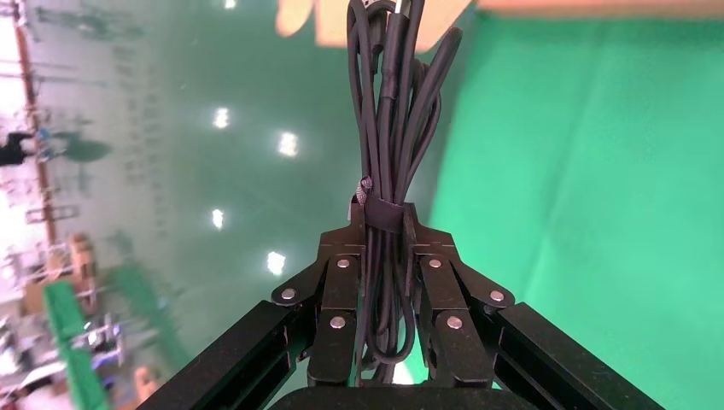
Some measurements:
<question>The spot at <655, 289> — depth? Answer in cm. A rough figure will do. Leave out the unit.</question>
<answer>28</answer>
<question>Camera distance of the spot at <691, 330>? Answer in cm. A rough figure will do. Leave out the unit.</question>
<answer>27</answer>
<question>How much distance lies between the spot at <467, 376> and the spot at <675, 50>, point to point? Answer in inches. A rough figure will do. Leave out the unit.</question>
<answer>12</answer>
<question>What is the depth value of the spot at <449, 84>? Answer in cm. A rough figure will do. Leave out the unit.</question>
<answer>36</answer>
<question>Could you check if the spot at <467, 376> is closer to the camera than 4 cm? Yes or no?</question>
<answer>no</answer>
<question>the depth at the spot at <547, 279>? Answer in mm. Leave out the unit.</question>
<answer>335</answer>
